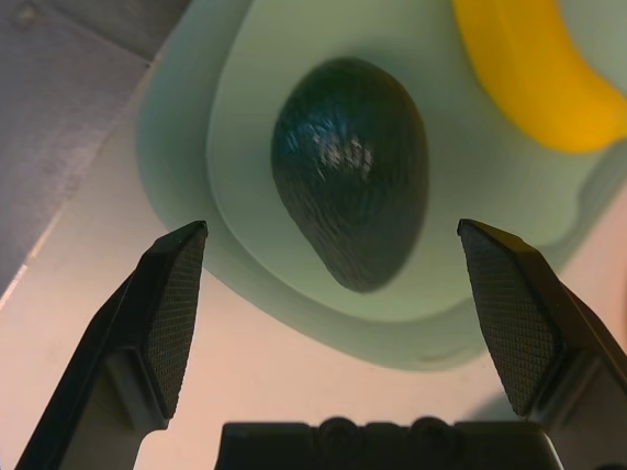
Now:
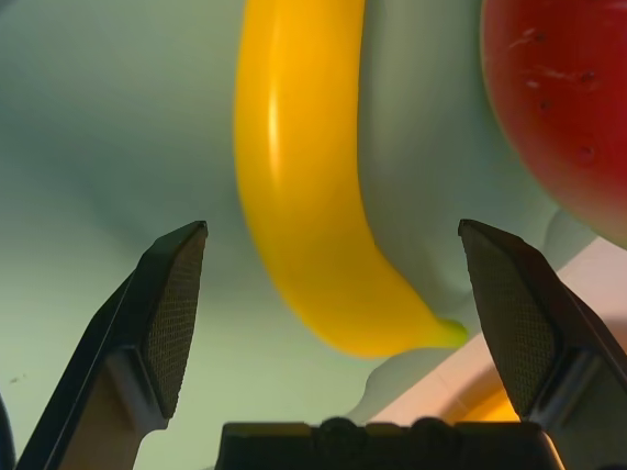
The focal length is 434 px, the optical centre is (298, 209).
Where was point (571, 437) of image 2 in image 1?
on the gripper
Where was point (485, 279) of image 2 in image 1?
on the gripper
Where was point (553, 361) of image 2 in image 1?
on the gripper
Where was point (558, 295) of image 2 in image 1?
on the gripper
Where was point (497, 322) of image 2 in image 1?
on the gripper
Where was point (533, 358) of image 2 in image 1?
on the gripper
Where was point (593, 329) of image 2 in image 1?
on the gripper
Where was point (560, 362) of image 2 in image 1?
on the gripper
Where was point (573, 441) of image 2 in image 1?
on the gripper
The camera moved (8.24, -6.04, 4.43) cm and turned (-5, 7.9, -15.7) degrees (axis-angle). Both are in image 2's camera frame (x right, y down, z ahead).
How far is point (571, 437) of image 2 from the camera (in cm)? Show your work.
Same point in image 1: it moves with the camera, so can't triangulate
Estimated depth ≈ 8.1 cm
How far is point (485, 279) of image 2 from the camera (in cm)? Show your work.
Same point in image 1: it moves with the camera, so can't triangulate
Estimated depth ≈ 11.1 cm
